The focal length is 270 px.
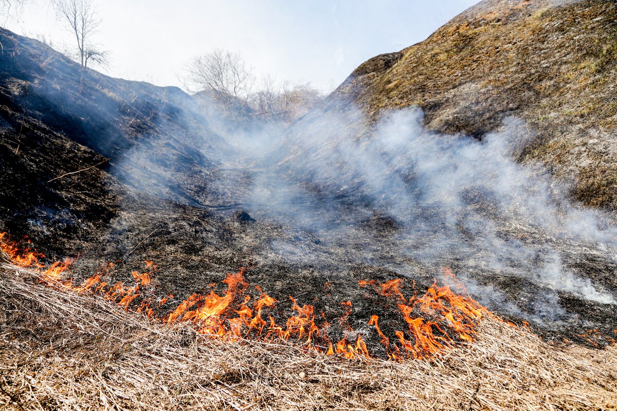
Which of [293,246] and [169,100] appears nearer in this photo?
[293,246]

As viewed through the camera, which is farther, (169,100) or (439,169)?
(169,100)

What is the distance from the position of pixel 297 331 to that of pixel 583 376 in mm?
2361

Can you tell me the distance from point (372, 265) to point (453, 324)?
1.85 meters

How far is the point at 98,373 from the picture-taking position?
2037 millimetres

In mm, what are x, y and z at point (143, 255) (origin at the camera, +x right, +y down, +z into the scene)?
(-2733, 823, 4449)

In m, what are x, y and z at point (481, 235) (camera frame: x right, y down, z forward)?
(3.61, 0.62, 5.59)

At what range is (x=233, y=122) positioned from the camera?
71.3 ft

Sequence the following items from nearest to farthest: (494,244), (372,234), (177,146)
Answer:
(494,244)
(372,234)
(177,146)

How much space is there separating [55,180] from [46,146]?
1783 mm

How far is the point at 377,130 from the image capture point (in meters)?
10.4

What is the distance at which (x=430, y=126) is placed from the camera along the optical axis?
8.88 meters

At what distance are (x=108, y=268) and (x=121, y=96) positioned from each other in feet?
42.8

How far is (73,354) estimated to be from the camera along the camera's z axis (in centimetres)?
219

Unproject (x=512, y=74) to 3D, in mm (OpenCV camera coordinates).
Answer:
(6303, -4036, 8273)

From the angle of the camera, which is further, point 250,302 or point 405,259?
point 405,259

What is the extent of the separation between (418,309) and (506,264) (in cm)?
238

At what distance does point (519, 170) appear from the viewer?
633 cm

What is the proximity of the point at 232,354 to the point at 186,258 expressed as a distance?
2592 mm

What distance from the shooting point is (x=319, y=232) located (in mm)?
6398

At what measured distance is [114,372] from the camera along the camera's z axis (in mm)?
2080

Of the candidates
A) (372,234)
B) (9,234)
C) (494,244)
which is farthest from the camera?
(372,234)

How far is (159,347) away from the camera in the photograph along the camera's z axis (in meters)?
2.44
